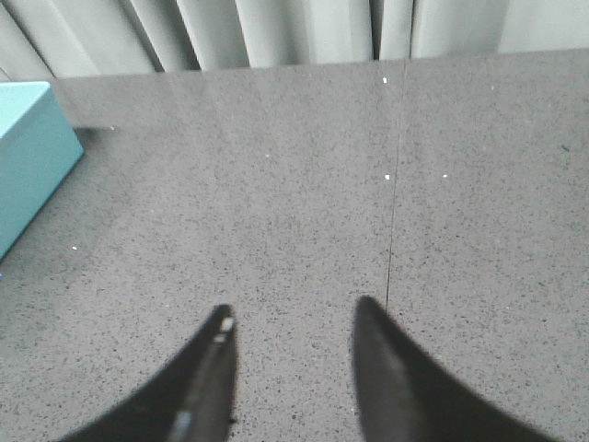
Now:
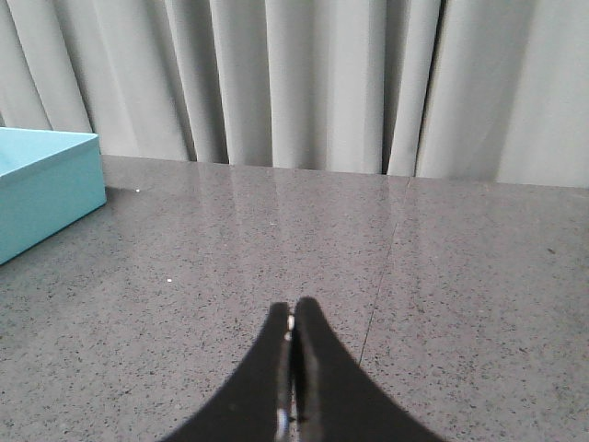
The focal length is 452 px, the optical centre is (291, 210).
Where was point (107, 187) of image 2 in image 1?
[78, 130]
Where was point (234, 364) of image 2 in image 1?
[266, 342]
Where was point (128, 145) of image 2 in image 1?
[82, 63]
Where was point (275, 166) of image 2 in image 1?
[253, 66]
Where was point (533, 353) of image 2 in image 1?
[552, 286]
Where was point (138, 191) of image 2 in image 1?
[113, 128]
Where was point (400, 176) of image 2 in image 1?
[395, 59]
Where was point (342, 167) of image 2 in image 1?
[329, 57]
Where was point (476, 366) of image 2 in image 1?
[497, 309]
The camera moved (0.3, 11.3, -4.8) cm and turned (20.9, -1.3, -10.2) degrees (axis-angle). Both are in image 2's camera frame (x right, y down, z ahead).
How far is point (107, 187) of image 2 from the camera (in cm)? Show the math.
Match in image 1: (78, 130)
Lens distortion: small
Without the rotation = (78, 130) rotated by (-20.9, 1.3, 10.2) degrees = (95, 261)
Parallax in y = 261 - 187 = 74 px
Pixels from centre = 261 - 210 = 51 px
Depth = (focal length · move down - pixels from centre · move ahead) / parallax = (452 · 11.3 - 51 · (-4.8)) / 74 = (5107.6 - (-244.8)) / 74 = 5352.4 / 74 = 72.3 cm
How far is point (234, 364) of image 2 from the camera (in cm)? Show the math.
Match in image 1: (266, 342)
Lens distortion: small
Without the rotation = (266, 342) rotated by (-20.9, 1.3, 10.2) degrees = (228, 544)
Parallax in y = 544 - 364 = 180 px
Pixels from centre = 544 - 210 = 334 px
Depth = (focal length · move down - pixels from centre · move ahead) / parallax = (452 · 11.3 - 334 · (-4.8)) / 180 = (5107.6 - (-1603.2)) / 180 = 6710.8 / 180 = 37.3 cm
